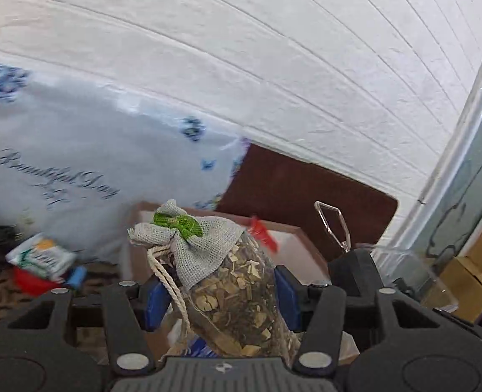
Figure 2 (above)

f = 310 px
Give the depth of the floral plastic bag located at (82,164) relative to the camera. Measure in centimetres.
35.2
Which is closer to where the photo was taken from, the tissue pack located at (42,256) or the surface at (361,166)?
tissue pack located at (42,256)
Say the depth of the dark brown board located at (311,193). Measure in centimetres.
55.2
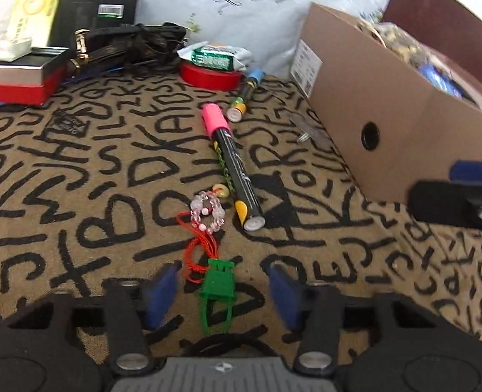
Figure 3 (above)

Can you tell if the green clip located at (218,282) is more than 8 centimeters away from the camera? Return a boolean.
true
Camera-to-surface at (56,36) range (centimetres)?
29.5
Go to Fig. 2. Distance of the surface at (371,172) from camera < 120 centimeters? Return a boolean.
true
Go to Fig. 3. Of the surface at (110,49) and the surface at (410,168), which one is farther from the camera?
surface at (110,49)
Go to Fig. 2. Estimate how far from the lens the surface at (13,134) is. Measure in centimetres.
29.3
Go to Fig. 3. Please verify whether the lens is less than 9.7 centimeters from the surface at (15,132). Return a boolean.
false
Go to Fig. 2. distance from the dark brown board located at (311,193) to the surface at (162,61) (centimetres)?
34.0
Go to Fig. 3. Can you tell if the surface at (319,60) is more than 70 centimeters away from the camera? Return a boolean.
false
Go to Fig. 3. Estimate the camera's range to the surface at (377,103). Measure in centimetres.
24.4
